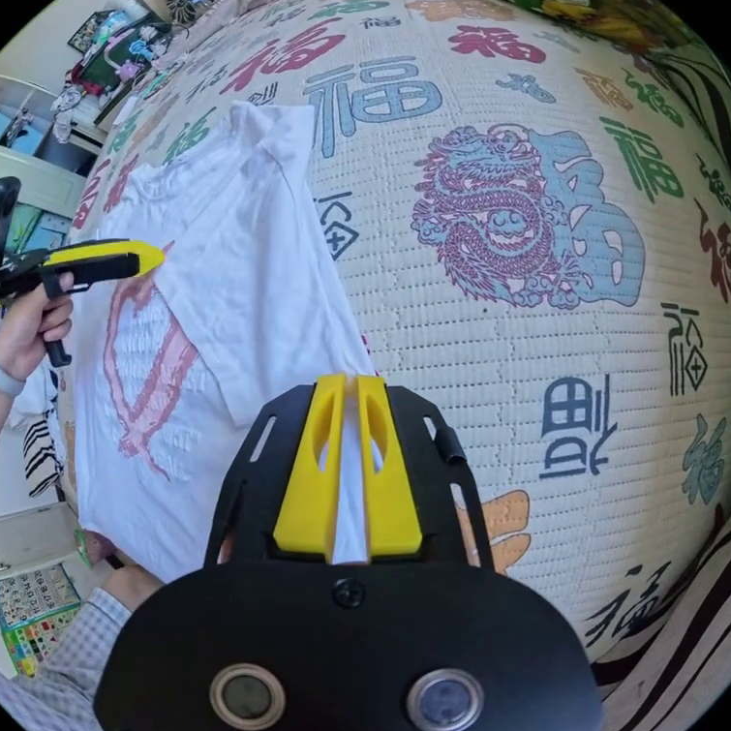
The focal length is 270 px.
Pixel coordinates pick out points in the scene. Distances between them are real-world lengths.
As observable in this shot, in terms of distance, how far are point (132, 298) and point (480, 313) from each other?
1.398ft

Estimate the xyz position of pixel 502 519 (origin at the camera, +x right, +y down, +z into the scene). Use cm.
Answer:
(10.5, 11.3, 16.8)

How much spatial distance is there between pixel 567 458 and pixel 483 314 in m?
0.123

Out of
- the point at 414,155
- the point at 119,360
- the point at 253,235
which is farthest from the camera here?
the point at 119,360

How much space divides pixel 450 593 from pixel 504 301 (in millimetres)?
181

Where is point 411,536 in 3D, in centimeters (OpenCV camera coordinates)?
(1.1, 4.1, 5.7)

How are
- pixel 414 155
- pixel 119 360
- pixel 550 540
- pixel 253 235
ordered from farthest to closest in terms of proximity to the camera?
pixel 119 360, pixel 253 235, pixel 414 155, pixel 550 540

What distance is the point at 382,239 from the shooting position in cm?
19.9

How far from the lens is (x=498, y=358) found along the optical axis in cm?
17.5

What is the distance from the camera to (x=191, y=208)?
26.2 cm

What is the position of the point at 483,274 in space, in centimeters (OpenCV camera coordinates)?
(8.5, -6.6, 17.9)

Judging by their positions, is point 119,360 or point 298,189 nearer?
point 298,189

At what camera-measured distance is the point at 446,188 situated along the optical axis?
18.7 centimetres

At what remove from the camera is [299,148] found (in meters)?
0.226

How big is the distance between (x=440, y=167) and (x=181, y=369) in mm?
313

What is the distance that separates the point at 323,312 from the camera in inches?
8.17

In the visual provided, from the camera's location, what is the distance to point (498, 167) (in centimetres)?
17.8

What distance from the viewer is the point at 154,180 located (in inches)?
11.87

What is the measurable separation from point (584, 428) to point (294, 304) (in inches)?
9.61

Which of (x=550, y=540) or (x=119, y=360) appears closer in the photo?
(x=550, y=540)

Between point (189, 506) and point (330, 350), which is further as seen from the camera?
point (189, 506)

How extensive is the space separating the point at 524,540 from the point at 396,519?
18.1 centimetres

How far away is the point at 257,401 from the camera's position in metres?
0.223
